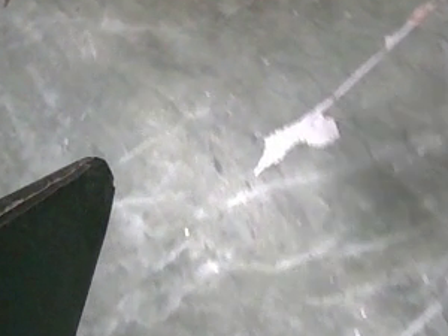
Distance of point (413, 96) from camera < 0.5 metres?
Yes.

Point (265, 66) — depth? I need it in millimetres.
About 241 millimetres from the camera.

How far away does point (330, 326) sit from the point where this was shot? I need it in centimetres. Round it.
Depth: 24 centimetres.

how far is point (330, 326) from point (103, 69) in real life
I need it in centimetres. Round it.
The distance is about 13 centimetres.

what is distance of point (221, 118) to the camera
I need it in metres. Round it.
0.25 metres, roughly.

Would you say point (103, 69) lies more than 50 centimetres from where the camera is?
No.

